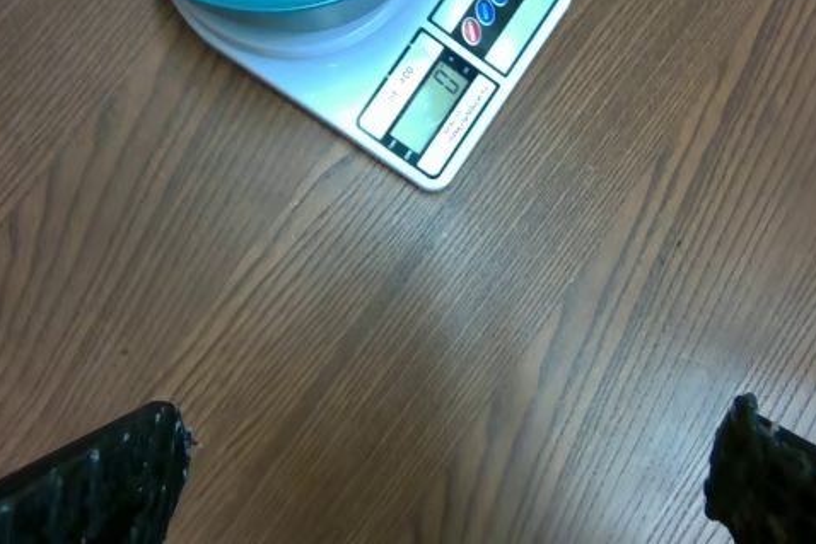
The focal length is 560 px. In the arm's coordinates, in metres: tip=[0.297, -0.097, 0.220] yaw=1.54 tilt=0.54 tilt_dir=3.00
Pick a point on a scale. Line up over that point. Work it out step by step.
Scale: at (405, 75)
Spot straight below the gripper: (427, 327)
Gap right in the image ≈ -0.015 m
Gap up in the image ≈ 0.141 m
Image right, in the arm's axes = (cos(yaw), sin(yaw)) = (cos(1.54), sin(1.54)) = (0.031, 1.000)
Image up, in the arm's axes = (-sin(yaw), cos(yaw)) = (-1.000, 0.031)
Move = gap right × image right + gap up × image up = -0.015 × (0.031, 1.000) + 0.141 × (-1.000, 0.031) = (-0.141, -0.011) m
New position = tip + move = (0.297, -0.097) + (-0.141, -0.011) = (0.156, -0.108) m
Distance to move = √((-0.141)² + (-0.011)²) = 0.141 m
Lined up to begin with (within 0.02 m)? 0.141 ≥ 0.02, so no
